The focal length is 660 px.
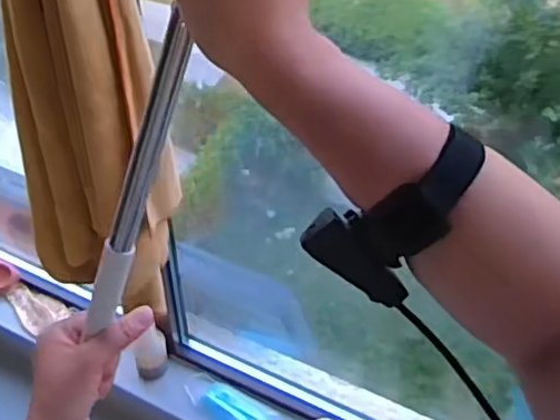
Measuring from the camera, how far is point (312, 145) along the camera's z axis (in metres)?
0.393

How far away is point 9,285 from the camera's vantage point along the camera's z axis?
1.673m

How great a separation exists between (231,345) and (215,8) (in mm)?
1421

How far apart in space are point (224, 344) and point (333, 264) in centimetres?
133.0

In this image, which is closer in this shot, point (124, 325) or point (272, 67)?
point (272, 67)

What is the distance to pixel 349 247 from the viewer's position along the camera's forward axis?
1.364 feet

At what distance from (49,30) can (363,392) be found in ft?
3.884

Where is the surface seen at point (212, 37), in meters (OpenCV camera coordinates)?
(-0.040, -0.099, 0.376)

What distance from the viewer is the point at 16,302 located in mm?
1696

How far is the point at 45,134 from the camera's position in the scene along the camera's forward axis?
3.101 ft

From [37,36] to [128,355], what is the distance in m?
0.956

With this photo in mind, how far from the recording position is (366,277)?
424 millimetres

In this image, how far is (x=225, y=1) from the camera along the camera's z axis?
1.185ft

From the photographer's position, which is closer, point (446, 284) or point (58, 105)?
point (446, 284)

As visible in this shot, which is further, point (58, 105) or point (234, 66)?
point (58, 105)

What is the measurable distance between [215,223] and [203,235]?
45mm

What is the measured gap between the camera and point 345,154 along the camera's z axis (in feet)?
1.294

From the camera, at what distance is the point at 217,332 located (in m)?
1.699

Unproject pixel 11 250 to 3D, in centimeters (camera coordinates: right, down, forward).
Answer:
(-75.2, 11.2, 177.2)

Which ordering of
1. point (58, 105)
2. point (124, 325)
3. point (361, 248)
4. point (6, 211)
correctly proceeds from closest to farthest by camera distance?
point (361, 248) < point (124, 325) < point (58, 105) < point (6, 211)

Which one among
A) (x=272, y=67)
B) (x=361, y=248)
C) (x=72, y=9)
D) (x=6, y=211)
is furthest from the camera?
(x=6, y=211)

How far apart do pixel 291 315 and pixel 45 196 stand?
84.9cm

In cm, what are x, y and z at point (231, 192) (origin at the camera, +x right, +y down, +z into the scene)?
(-12.6, -4.5, 164.4)
